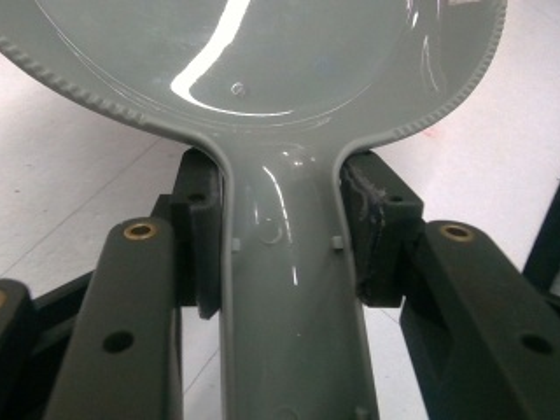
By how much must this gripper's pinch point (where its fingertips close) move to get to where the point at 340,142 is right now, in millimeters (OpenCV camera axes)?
(20, -14, 1)

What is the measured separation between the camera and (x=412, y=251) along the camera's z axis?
0.276 feet

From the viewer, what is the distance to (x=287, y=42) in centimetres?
13.3

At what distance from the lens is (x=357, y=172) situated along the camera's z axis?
0.097m

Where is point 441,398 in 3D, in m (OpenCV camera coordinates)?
(0.029, 0.034, 0.070)

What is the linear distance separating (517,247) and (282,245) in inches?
7.48

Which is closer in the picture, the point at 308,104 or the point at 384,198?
the point at 384,198

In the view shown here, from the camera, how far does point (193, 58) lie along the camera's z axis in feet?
0.407

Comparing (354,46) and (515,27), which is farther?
(515,27)

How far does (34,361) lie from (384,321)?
161 millimetres

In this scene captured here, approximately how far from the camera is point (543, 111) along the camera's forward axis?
28.0 cm

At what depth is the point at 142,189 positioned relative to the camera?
0.186 meters

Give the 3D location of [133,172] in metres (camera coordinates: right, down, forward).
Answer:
(-0.074, -0.019, 0.188)

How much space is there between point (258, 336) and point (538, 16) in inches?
14.82

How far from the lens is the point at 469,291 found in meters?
0.065

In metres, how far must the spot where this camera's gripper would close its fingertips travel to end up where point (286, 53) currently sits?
0.056

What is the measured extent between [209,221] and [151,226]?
1.2 cm

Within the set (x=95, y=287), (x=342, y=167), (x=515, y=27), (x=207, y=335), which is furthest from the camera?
(x=515, y=27)

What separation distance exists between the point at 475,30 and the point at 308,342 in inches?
4.85

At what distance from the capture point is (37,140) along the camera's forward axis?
0.181 metres

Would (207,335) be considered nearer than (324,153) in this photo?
No

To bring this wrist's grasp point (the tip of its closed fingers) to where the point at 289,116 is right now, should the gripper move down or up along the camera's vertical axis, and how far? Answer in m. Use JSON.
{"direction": "up", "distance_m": 0.027}

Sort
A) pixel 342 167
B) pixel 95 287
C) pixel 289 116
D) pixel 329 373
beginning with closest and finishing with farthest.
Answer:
pixel 95 287, pixel 329 373, pixel 342 167, pixel 289 116

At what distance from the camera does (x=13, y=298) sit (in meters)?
0.058

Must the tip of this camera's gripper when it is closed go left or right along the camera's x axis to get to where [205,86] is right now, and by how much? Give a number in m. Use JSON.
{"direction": "left", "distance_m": 0.021}

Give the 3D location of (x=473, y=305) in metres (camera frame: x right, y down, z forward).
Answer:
(0.031, 0.015, 0.063)
